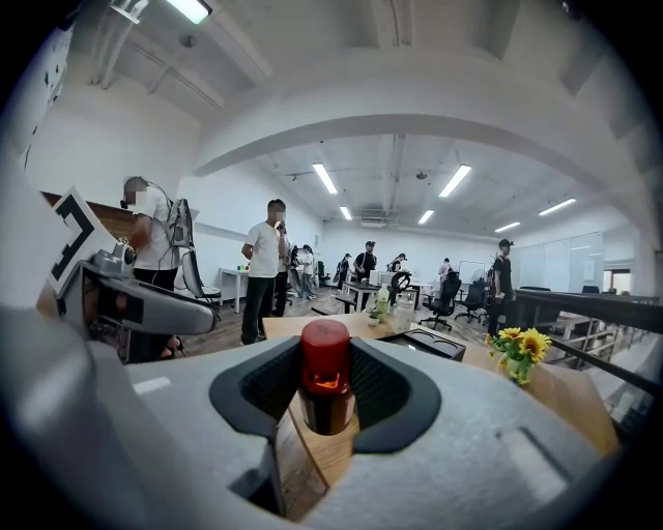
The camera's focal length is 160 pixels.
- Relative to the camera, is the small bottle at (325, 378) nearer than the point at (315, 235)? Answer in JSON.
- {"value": true}
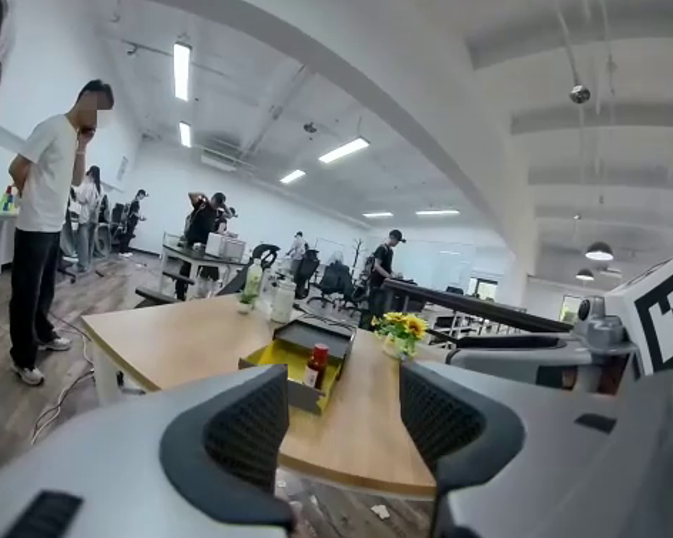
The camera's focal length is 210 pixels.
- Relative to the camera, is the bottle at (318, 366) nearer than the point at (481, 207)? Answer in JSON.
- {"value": true}
